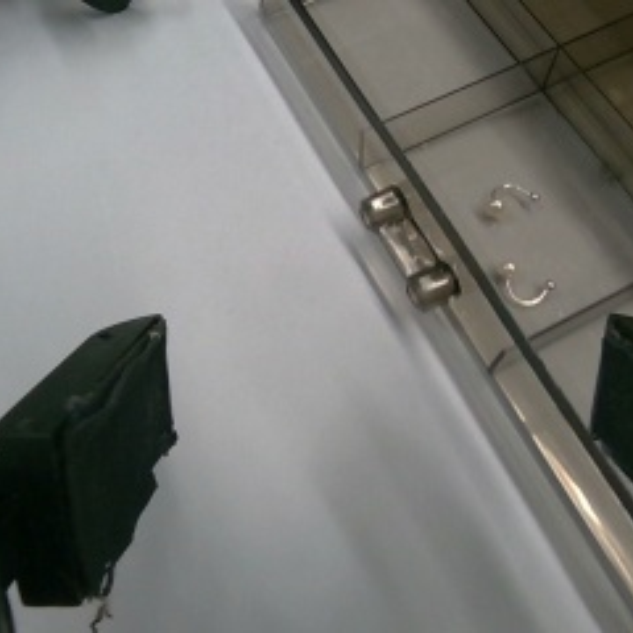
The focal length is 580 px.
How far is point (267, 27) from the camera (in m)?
0.199
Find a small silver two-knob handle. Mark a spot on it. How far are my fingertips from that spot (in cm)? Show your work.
Where the fingertips would meet: at (379, 349), depth ~ 11.2 cm
Small silver two-knob handle: at (410, 246), depth ~ 14.9 cm
Ahead = object depth - fingertip depth = 14.9 - 11.2 = 3.7 cm
Right of the fingertips ~ 1.1 cm
Down from the fingertips ~ -2.4 cm
Straight-line distance = sqrt(ahead**2 + right**2 + down**2) = sqrt(3.7**2 + 1.1**2 + (-2.4)**2) = 4.5 cm
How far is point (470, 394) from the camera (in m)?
0.150
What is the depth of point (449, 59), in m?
0.191
